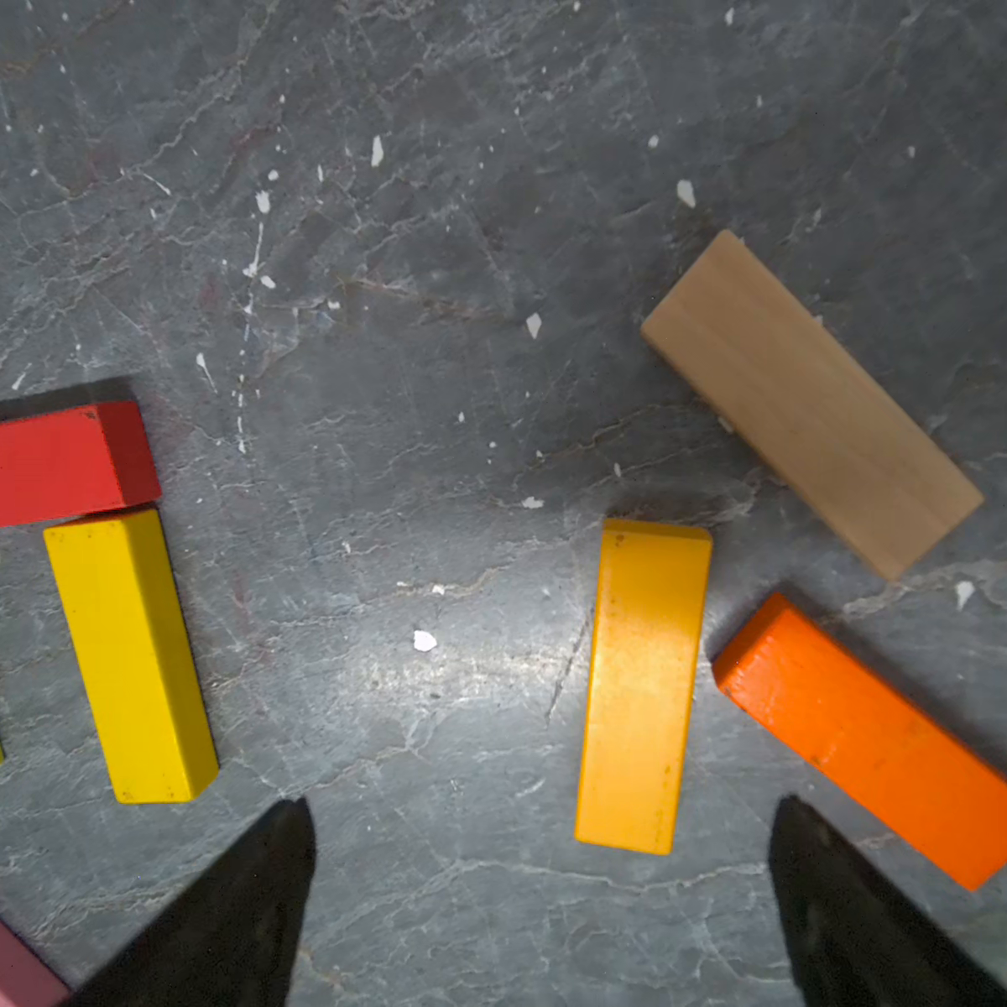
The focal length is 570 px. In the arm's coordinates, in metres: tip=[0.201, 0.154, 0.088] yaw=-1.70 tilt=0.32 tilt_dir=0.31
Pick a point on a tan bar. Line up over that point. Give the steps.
Tan bar: at (812, 407)
Where the gripper would land: (594, 657)
Error right in the picture ~ 0.054 m
Error up in the picture ~ 0.065 m
Picture right, in the arm's axes = (cos(yaw), sin(yaw)) = (cos(-1.70), sin(-1.70)) = (-0.129, -0.992)
Picture up, in the arm's axes = (-sin(yaw), cos(yaw)) = (0.992, -0.129)
Move = error right * picture right + error up * picture up = 0.054 * (-0.129, -0.992) + 0.065 * (0.992, -0.129) = (0.058, -0.062) m
Target = tip + move = (0.201, 0.154) + (0.058, -0.062) = (0.259, 0.092) m
Distance to move = sqrt(0.058**2 + (-0.062)**2) = 0.085 m
Already lined up (within 0.02 m)? 0.085 >= 0.02, so no
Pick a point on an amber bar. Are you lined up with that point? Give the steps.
Amber bar: at (644, 688)
Where the gripper would land: (594, 657)
Error right in the picture ~ 0.014 m
Error up in the picture ~ -0.008 m
Picture right, in the arm's axes = (cos(yaw), sin(yaw)) = (cos(-1.70), sin(-1.70)) = (-0.129, -0.992)
Picture up, in the arm's axes = (-sin(yaw), cos(yaw)) = (0.992, -0.129)
Move = error right * picture right + error up * picture up = 0.014 * (-0.129, -0.992) + (-0.008) * (0.992, -0.129) = (-0.010, -0.013) m
Target = tip + move = (0.201, 0.154) + (-0.010, -0.013) = (0.191, 0.141) m
Distance to move = sqrt((-0.010)**2 + (-0.013)**2) = 0.016 m
Lined up (within 0.02 m)? 0.016 < 0.02, so yes
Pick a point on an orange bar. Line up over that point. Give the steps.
Orange bar: at (882, 743)
Where the gripper would land: (594, 657)
Error right in the picture ~ 0.079 m
Error up in the picture ~ -0.020 m
Picture right, in the arm's axes = (cos(yaw), sin(yaw)) = (cos(-1.70), sin(-1.70)) = (-0.129, -0.992)
Picture up, in the arm's axes = (-sin(yaw), cos(yaw)) = (0.992, -0.129)
Move = error right * picture right + error up * picture up = 0.079 * (-0.129, -0.992) + (-0.020) * (0.992, -0.129) = (-0.030, -0.076) m
Target = tip + move = (0.201, 0.154) + (-0.030, -0.076) = (0.171, 0.078) m
Distance to move = sqrt((-0.030)**2 + (-0.076)**2) = 0.082 m
Already lined up (within 0.02 m)? 0.082 >= 0.02, so no
